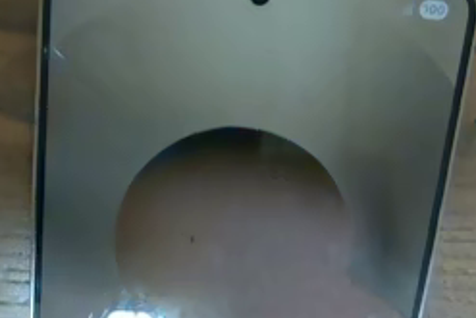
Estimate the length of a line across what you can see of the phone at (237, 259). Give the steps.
Real size ≈ 8.1 cm
Edges: (35, 251), (428, 267)
Apparent size = sqrt((428 - 35)^2 + (267 - 251)^2) = 393 px
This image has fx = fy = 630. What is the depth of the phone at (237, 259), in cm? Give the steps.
Depth = focal length * real size / apparent size = 630 * 8.1 / 393 = 13.0 cm
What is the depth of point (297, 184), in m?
0.126
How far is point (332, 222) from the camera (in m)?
0.128
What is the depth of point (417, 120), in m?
0.122
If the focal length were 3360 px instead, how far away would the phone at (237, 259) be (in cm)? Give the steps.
Depth = focal length * real size / apparent size = 3360 * 8.1 / 393 = 69.3 cm
